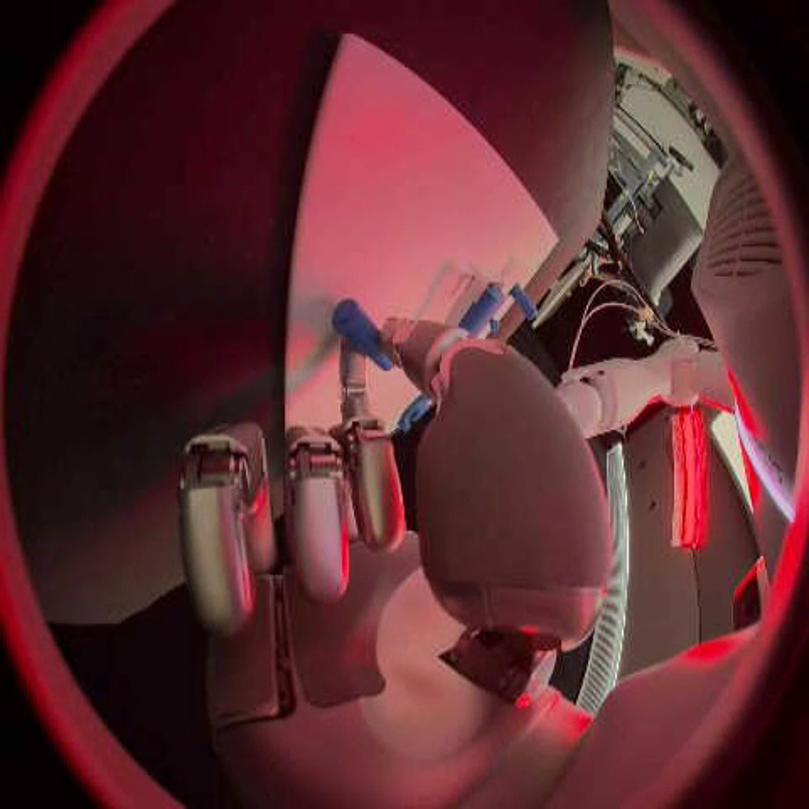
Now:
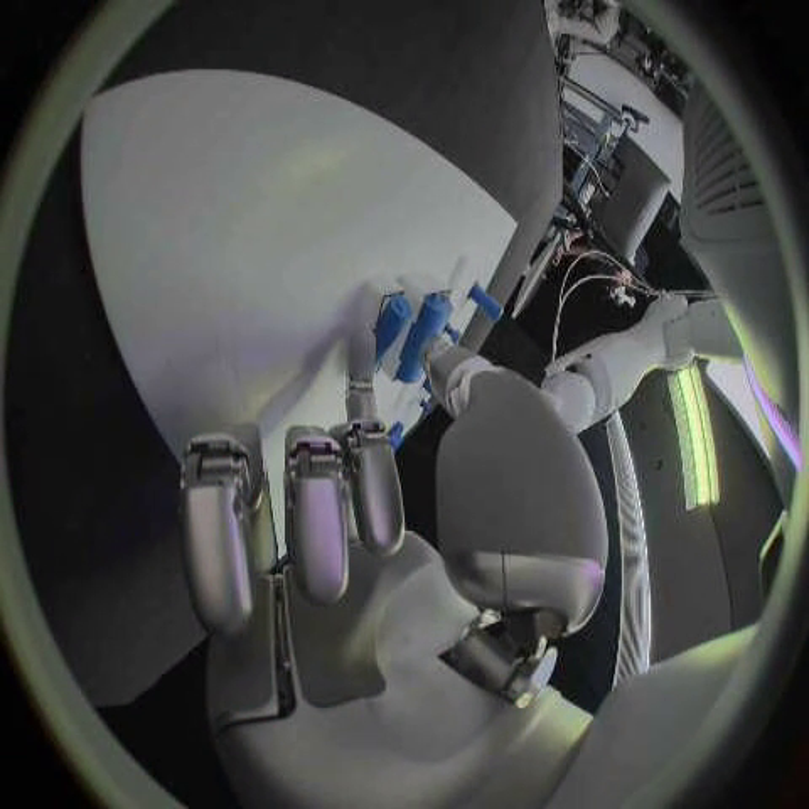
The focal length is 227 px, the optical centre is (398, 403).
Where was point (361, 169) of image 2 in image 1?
[474, 176]
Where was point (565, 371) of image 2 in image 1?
[579, 381]
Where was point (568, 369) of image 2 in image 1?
[582, 380]
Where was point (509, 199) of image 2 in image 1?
[556, 218]
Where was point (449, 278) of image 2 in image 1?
[500, 273]
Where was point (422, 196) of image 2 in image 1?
[501, 204]
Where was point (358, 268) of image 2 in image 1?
[450, 246]
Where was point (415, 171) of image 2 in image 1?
[502, 185]
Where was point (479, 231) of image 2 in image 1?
[529, 240]
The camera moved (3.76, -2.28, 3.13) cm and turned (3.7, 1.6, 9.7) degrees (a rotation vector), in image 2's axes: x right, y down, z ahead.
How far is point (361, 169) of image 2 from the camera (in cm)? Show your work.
In image 1: (474, 176)
Lens distortion: too large to triangulate
Estimated depth ~ 7.4 cm
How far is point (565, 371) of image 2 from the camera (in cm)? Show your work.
In image 1: (579, 381)
Lens distortion: too large to triangulate
Estimated depth ~ 32.8 cm
